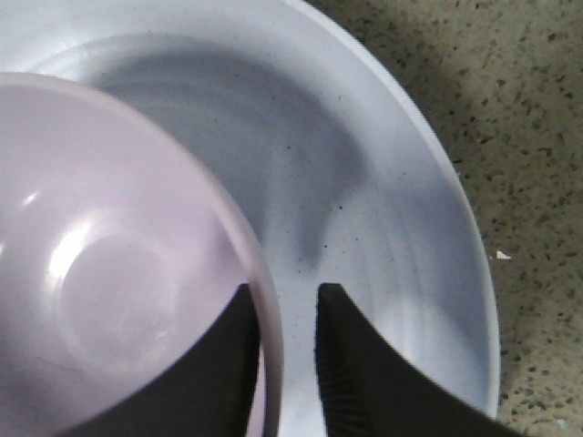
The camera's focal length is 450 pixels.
[request] Could you work out how far sideways the hand needs to shift to line up with the plate located at (337, 170)? Report lengths in millimeters. A rough figure will do.
[reply] right by 14
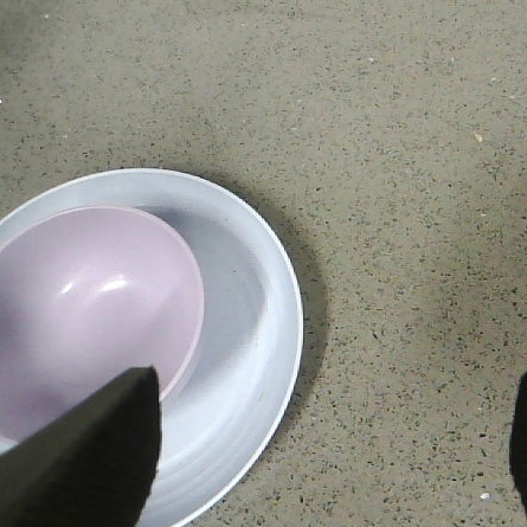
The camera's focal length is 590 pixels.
[request] Could you work out how far sideways the hand needs to shift to line up with the bowl located at (90, 295)? Report lengths in millimeters. A rough figure will do.
[reply] left by 152
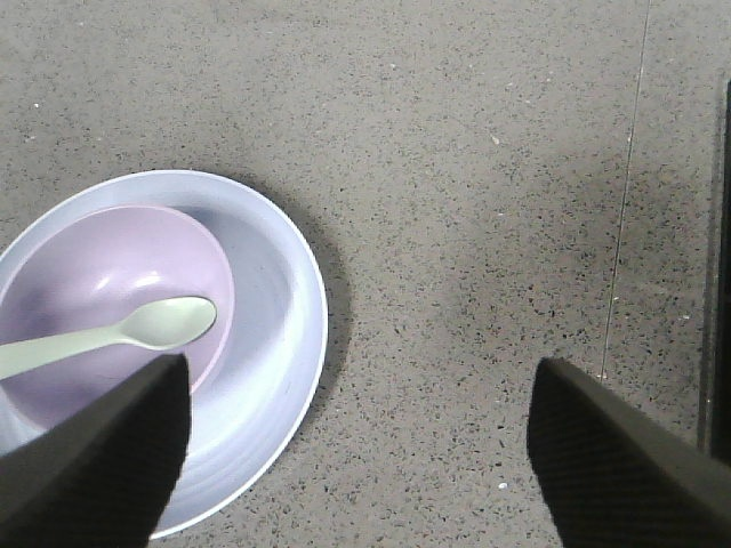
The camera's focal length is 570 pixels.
[request] Could you work out how far sideways the hand needs to shift to line up with the spoon located at (166, 324)? Report lengths in millimeters. A rough figure will do.
[reply] left by 117
